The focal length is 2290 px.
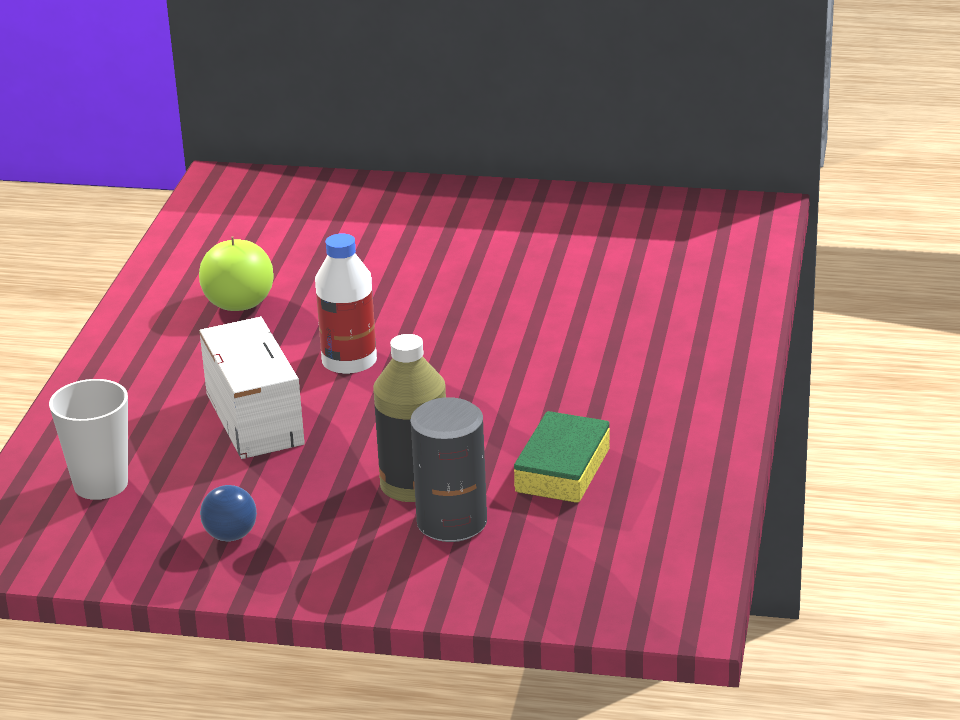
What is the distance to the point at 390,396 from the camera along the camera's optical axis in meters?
2.127

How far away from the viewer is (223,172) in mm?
2797

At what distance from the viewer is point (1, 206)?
412.3 cm

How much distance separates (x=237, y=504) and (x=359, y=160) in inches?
30.64

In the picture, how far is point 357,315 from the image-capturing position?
7.717ft

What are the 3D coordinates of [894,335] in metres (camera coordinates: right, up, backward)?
(0.657, 0.039, -3.628)

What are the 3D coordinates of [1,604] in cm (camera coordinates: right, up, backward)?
(-43.6, -22.3, -208.4)

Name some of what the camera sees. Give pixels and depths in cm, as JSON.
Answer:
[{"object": "cup", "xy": [93, 435], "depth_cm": 215.4}, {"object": "bottle", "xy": [397, 411], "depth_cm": 212.8}]

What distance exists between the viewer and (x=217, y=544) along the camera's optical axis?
2132mm

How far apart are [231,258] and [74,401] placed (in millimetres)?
322

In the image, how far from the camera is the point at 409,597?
205.2 cm

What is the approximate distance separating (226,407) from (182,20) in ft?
2.153

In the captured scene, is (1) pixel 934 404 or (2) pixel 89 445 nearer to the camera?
(2) pixel 89 445

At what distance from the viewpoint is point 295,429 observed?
2258 millimetres

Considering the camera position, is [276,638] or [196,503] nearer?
[276,638]

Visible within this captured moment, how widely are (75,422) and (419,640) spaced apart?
39.9 cm

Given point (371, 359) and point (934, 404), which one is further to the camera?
point (934, 404)

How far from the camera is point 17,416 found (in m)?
3.515
